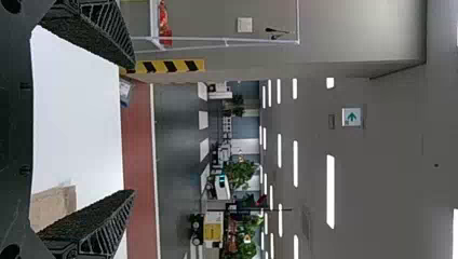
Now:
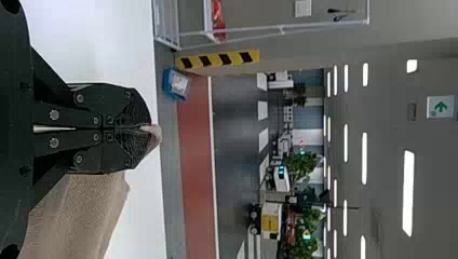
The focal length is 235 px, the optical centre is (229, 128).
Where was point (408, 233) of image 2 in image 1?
[331, 226]
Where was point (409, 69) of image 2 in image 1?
[329, 85]
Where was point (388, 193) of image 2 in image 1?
[315, 193]
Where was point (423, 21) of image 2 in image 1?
[338, 46]
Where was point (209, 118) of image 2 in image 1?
[150, 126]
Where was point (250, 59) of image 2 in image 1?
[195, 68]
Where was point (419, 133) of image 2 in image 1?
[337, 139]
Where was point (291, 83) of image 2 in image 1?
[230, 94]
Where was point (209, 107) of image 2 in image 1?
[151, 115]
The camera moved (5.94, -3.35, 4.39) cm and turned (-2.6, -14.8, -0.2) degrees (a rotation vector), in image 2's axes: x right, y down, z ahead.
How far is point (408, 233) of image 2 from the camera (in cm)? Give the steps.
In image 1: (331, 226)
Lens distortion: small
With the camera's turn undone = (331, 226) rotated by (2.6, 14.8, 0.2) degrees = (411, 229)
Disparity in y = 229 - 233 = -4 px, too small to triangulate
Depth: about 343.4 cm
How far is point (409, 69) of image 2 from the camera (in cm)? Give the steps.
In image 1: (329, 85)
Lens distortion: small
With the camera's turn undone = (329, 85) rotated by (2.6, 14.8, 0.2) degrees = (413, 66)
Disparity in x = 413 - 409 = 4 px, too small to triangulate
Depth: about 335.1 cm
